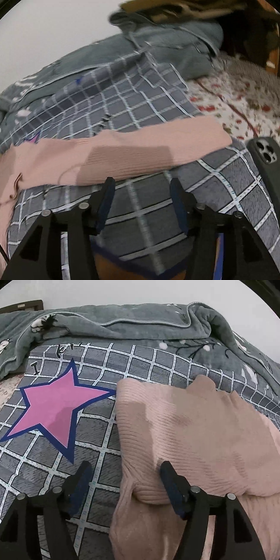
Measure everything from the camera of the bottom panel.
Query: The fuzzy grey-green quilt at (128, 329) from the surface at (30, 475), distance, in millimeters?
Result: I get 308 mm.
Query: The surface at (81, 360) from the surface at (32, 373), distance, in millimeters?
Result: I get 114 mm.
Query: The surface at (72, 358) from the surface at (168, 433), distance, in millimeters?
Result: I get 211 mm.
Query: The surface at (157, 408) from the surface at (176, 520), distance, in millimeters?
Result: I get 123 mm.
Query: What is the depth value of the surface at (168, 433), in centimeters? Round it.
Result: About 14 cm from the camera.
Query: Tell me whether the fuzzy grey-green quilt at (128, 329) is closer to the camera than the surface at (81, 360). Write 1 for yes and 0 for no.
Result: 0
